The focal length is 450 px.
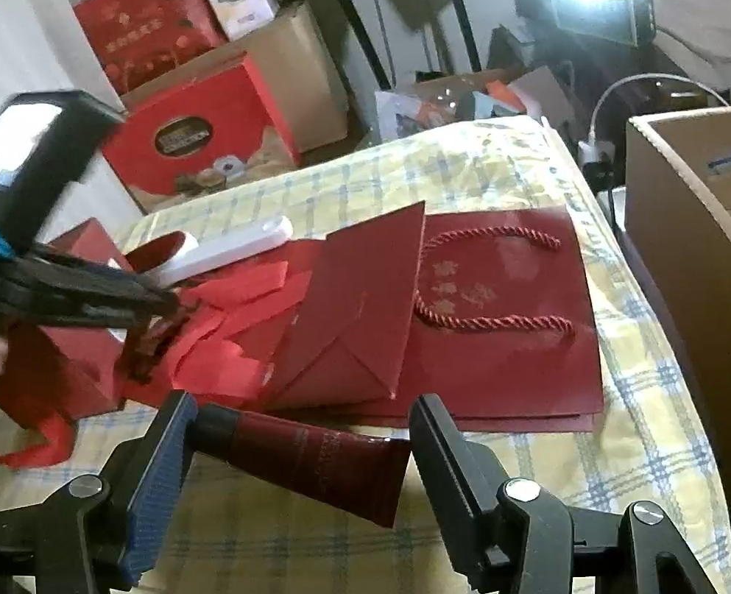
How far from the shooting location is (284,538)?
0.191 metres

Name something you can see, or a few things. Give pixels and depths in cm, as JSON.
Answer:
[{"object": "tube", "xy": [314, 451], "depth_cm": 11.3}]

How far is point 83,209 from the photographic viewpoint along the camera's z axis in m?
0.576

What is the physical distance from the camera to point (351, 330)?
231 mm

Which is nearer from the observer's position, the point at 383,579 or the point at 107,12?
the point at 383,579

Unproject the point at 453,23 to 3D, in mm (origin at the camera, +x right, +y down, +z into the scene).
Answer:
(244, -676, 969)

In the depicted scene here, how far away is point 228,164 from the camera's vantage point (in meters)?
0.724

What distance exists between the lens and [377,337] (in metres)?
0.218

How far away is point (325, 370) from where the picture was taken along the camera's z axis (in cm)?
22.1

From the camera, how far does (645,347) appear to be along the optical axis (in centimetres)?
20.1

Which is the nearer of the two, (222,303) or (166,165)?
(222,303)

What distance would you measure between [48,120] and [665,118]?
1.335 ft

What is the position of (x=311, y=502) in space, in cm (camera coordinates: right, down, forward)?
(-2.3, 9.9, 20.1)

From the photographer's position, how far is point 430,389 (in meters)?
0.206

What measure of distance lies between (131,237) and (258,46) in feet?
1.397

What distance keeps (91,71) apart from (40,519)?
0.843 metres

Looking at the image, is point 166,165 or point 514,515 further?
point 166,165

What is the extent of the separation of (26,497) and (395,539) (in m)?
0.271
